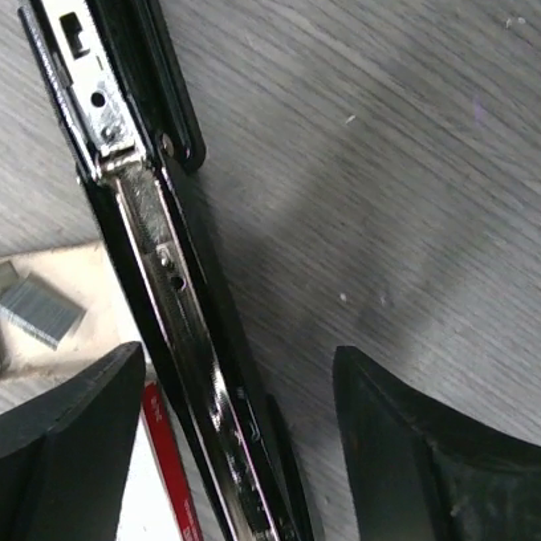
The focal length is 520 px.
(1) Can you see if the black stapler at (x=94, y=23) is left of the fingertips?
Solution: Yes.
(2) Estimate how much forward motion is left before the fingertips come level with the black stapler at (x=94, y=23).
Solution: 0.045 meters ahead.
